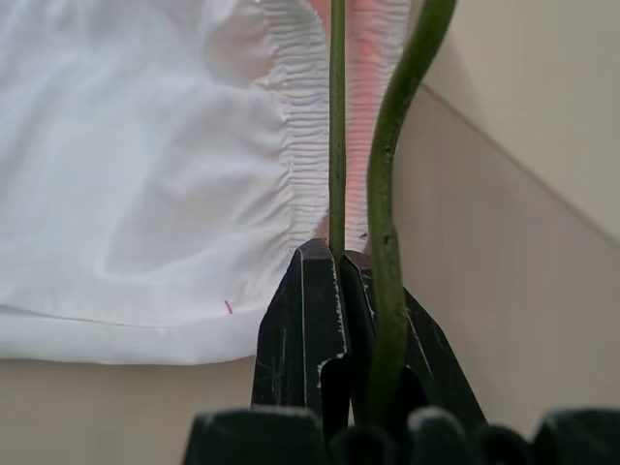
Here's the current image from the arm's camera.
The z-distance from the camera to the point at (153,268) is 0.182m.
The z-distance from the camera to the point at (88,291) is 0.181m.
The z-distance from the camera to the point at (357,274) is 0.072m.
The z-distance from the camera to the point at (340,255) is 0.081m.
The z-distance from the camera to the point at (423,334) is 0.064m.
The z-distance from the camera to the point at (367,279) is 0.070m.
